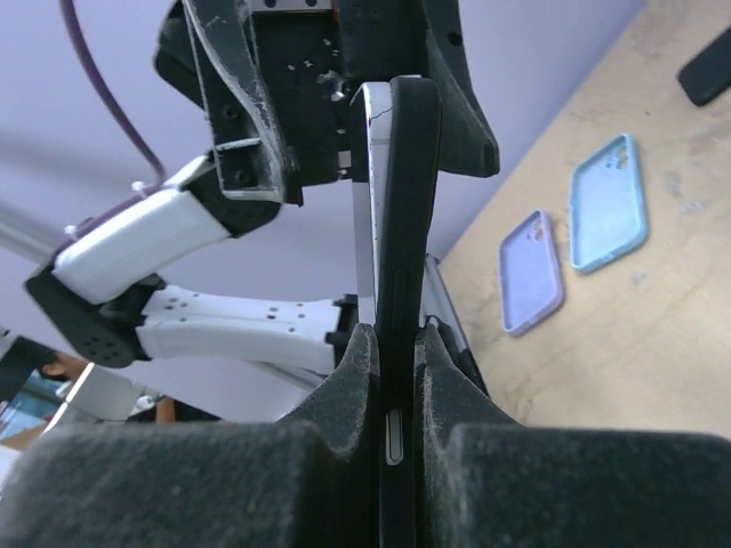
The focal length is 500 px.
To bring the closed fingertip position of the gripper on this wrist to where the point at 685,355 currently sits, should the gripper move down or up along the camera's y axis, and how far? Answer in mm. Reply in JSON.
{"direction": "down", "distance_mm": 38}

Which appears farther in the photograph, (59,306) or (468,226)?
(468,226)

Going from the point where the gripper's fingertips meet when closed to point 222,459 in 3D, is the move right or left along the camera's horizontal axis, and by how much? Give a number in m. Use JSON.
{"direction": "left", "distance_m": 0.020}

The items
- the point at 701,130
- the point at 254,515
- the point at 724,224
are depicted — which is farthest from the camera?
the point at 701,130

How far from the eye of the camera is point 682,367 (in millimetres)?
319

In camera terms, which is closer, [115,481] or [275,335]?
[115,481]

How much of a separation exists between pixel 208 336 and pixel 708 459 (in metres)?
0.507

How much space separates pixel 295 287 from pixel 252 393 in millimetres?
351

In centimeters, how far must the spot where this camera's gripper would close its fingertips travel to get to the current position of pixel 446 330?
47.4

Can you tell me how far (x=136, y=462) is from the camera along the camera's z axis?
3.4 centimetres

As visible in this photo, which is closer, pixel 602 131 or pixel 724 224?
pixel 724 224

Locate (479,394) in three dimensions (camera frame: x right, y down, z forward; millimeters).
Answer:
(21, 22, 90)

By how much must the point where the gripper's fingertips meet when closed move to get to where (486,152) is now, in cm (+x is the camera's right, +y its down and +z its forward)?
(3.9, -6.7, 5.1)

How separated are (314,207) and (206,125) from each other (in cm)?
18.3

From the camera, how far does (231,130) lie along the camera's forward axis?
0.773 feet

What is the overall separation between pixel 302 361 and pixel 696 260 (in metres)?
0.361

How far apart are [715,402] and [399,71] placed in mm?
273

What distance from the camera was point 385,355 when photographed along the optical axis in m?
0.113

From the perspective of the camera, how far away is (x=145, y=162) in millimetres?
712

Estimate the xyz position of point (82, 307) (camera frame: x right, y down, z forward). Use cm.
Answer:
(-25.7, 3.1, 47.2)

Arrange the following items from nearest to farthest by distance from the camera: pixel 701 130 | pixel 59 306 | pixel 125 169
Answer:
1. pixel 701 130
2. pixel 59 306
3. pixel 125 169

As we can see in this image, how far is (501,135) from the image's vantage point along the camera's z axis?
2.321 ft

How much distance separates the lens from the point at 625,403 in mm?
345

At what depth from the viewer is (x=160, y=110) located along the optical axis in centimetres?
67.8

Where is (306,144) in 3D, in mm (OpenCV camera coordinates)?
(-29, -66, 257)

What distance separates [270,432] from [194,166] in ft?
1.255

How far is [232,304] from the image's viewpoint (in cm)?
51.6
